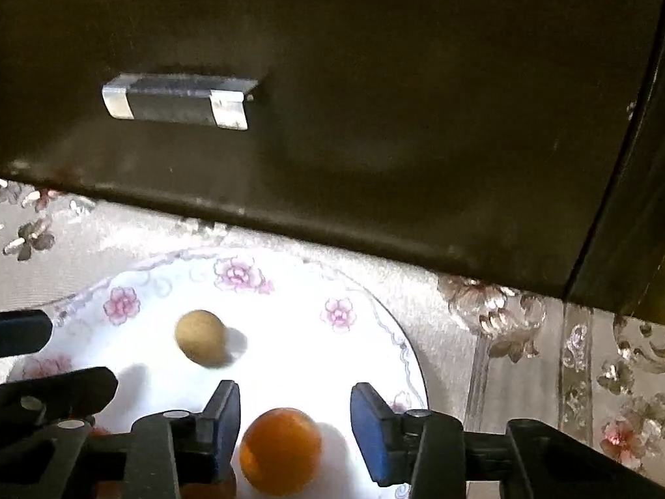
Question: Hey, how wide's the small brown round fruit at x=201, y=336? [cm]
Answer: 2.3 centimetres

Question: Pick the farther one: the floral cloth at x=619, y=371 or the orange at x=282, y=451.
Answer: Probably the floral cloth.

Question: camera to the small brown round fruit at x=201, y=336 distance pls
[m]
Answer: About 0.210 metres.

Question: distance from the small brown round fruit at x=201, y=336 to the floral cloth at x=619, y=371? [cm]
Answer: Roughly 21.2 centimetres.

